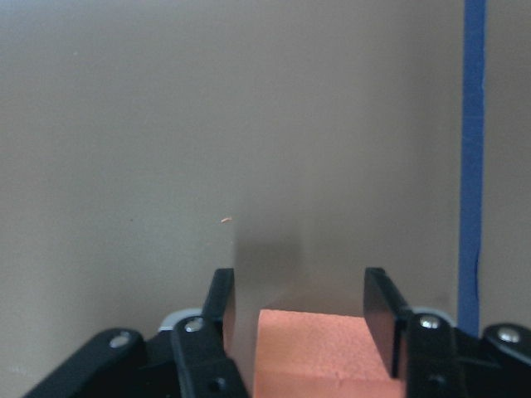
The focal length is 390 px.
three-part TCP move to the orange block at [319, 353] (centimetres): right 0.5, down 0.8 and back 3.1
